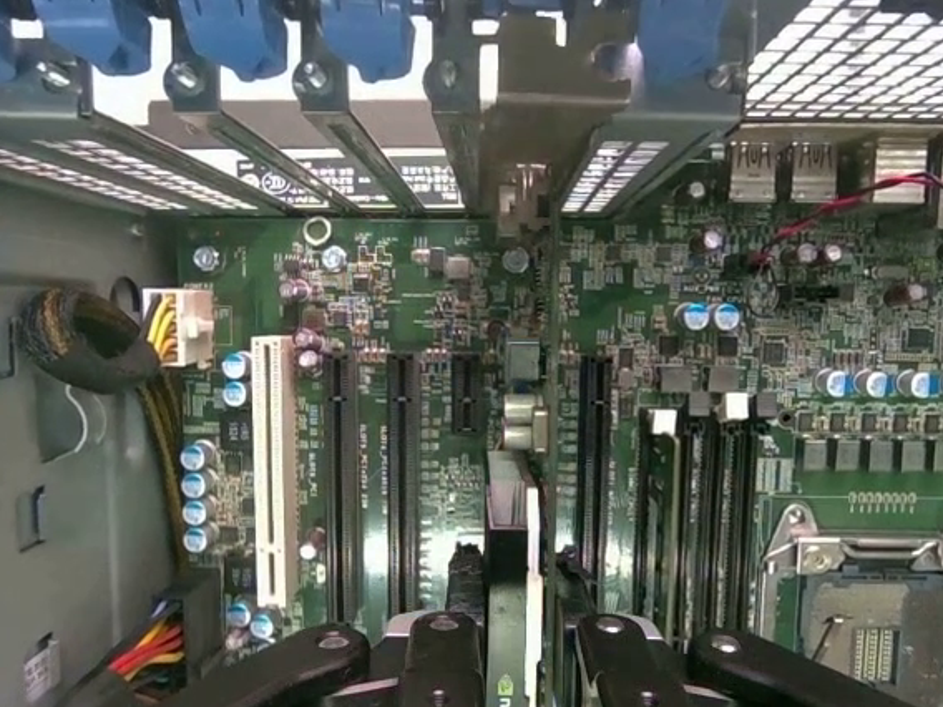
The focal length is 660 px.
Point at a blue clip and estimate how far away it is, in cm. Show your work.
Pixel: (228, 22)
Opposite edges: (184, 28), (278, 9)
Size in pixels = √((278 − 184)² + (28 − 9)²) = 96 px
Actual size ≈ 1.3 cm
Distance from the camera = focal length × actual size / size in pixels = 660 × 1.3 / 96 = 8.9 cm
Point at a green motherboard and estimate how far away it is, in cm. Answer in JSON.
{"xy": [419, 322], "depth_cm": 21.2}
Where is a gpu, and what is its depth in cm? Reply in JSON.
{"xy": [510, 629], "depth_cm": 12.8}
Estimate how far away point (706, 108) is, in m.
0.098
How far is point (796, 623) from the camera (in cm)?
21.5
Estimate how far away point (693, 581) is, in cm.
21.5
